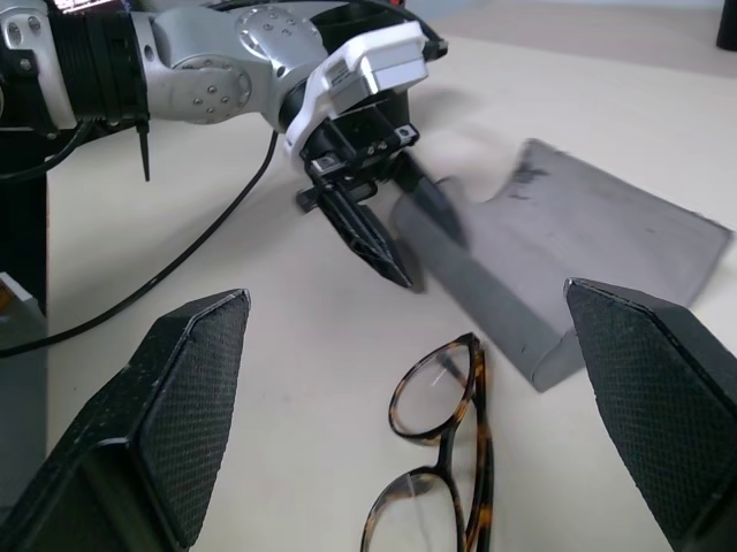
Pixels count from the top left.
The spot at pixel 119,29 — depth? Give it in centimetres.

Approximately 24.5cm.

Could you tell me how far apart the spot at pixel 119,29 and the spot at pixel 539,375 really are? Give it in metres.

Approximately 0.283m.

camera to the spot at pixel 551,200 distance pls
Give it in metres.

Approximately 0.270m.

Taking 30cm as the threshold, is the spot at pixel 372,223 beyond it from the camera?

No.

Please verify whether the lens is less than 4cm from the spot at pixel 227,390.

No.

